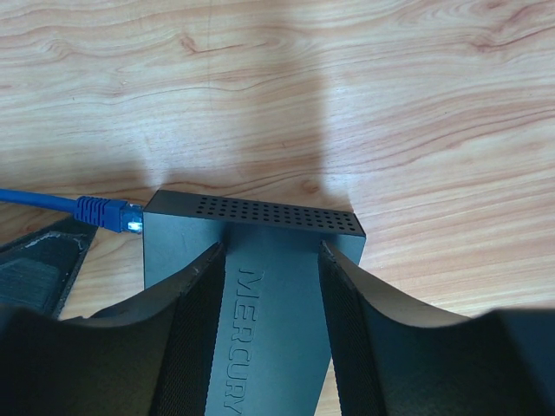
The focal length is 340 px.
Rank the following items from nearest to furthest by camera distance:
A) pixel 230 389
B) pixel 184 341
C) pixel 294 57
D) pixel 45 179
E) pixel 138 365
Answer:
1. pixel 138 365
2. pixel 184 341
3. pixel 294 57
4. pixel 45 179
5. pixel 230 389

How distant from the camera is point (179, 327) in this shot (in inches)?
3.12

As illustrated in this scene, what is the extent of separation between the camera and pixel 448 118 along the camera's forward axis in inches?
6.03

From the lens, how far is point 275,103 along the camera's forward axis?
0.149 meters

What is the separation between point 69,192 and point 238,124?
9.1 centimetres

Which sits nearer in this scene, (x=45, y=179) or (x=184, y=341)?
(x=184, y=341)

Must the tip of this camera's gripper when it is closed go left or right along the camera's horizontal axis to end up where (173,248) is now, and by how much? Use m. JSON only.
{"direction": "left", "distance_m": 0.044}

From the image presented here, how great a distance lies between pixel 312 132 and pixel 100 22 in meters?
0.099

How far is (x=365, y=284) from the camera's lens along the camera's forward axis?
0.312 feet

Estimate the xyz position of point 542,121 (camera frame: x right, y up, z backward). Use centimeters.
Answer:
(12.5, 3.9, -15.4)

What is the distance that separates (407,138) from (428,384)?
0.415 feet

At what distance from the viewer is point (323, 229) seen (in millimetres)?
152

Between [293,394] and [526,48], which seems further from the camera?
[293,394]

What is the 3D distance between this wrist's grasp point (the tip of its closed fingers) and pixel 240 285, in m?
0.025

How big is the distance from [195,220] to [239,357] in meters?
0.083

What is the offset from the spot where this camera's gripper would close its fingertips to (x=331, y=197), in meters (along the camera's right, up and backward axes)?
(0.030, 0.025, -0.020)

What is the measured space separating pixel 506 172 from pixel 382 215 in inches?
2.51

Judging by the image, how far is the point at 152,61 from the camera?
0.140 meters

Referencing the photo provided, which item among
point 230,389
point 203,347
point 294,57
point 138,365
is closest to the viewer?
point 138,365

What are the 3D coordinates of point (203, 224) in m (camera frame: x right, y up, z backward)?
(-0.031, -0.008, -0.147)

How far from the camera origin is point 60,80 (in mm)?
143

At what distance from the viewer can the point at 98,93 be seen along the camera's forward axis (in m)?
0.145

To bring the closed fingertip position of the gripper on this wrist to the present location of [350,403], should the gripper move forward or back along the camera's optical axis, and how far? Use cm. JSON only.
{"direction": "back", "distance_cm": 5.8}

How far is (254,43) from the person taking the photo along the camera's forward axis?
13.9cm

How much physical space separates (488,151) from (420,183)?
3.5 cm

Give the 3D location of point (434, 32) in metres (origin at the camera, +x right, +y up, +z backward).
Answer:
(0.067, 0.072, -0.138)

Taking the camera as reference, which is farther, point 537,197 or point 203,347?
point 537,197
